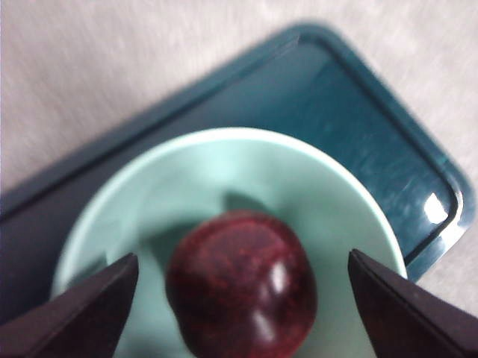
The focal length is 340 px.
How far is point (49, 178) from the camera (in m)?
0.166
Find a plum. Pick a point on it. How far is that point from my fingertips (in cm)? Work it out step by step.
Where the fingertips would meet: pixel (247, 260), depth ≈ 12.3 cm
Plum: pixel (243, 284), depth ≈ 11.5 cm
Ahead = object depth - fingertip depth = 11.5 - 12.3 = -0.8 cm
Right of the fingertips ≈ -0.1 cm
Down from the fingertips ≈ 0.6 cm
Straight-line distance = sqrt(ahead^2 + right^2 + down^2) = sqrt((-0.8)^2 + (-0.1)^2 + 0.6^2) = 1.0 cm
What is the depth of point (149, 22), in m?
0.204
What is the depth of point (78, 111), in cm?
18.2
